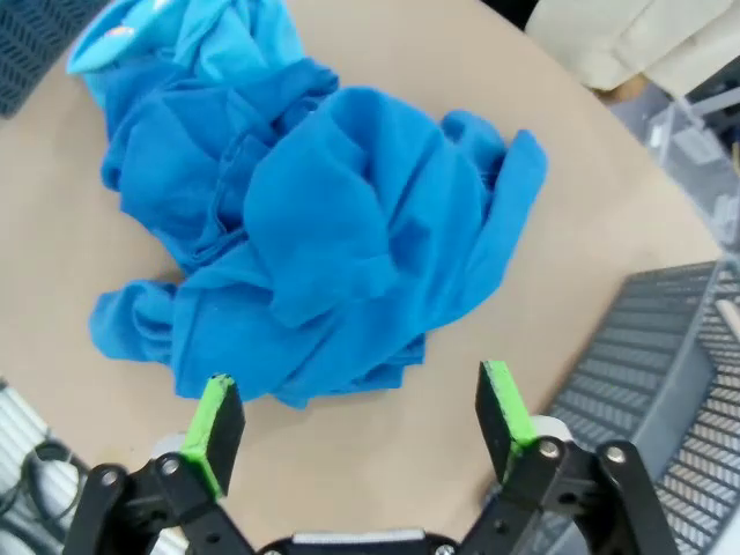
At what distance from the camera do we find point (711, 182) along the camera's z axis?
1323mm

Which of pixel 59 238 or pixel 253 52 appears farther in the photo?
pixel 59 238

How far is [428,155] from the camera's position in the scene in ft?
0.694

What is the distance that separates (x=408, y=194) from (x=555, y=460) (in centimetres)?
14.8

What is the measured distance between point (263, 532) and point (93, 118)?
1.331 feet

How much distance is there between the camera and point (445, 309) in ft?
0.785

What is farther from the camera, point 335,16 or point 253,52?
point 335,16

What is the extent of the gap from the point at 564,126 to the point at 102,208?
16.91 inches

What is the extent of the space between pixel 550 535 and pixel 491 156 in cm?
27.7

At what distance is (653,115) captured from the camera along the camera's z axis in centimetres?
136.3

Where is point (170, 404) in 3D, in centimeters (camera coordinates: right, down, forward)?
(-16.5, 9.7, 31.3)

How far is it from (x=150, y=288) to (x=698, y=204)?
1867 millimetres

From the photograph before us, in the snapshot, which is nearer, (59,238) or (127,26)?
(127,26)

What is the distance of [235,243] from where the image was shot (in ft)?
0.729

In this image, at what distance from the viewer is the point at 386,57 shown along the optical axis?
336mm

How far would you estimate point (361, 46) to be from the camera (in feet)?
1.093

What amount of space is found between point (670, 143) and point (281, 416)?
173.4cm

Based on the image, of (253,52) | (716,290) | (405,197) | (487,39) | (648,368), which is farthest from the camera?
(487,39)

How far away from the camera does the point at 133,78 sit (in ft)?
0.745

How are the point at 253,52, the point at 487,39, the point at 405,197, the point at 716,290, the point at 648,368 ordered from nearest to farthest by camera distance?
1. the point at 405,197
2. the point at 253,52
3. the point at 648,368
4. the point at 716,290
5. the point at 487,39

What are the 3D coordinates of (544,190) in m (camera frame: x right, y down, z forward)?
(0.157, -0.087, 0.351)

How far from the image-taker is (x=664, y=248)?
0.367 m

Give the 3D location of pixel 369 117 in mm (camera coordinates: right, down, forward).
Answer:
(0, -85, 199)
